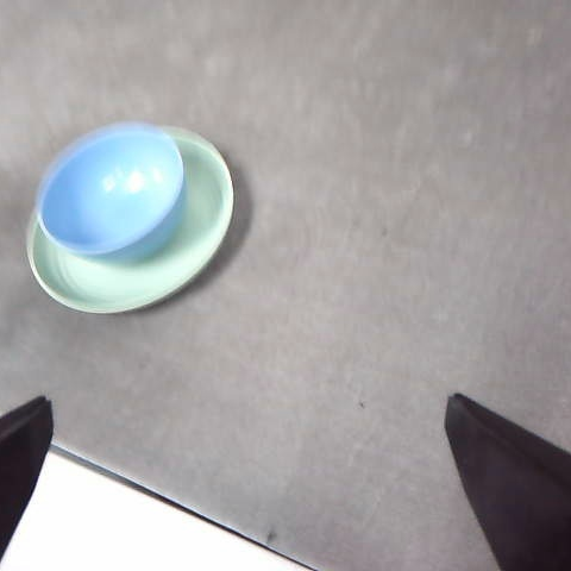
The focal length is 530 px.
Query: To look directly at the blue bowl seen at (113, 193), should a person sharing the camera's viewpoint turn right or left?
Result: left
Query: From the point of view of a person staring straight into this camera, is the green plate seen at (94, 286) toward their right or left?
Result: right
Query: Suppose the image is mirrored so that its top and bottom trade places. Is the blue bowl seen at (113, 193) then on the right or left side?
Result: left
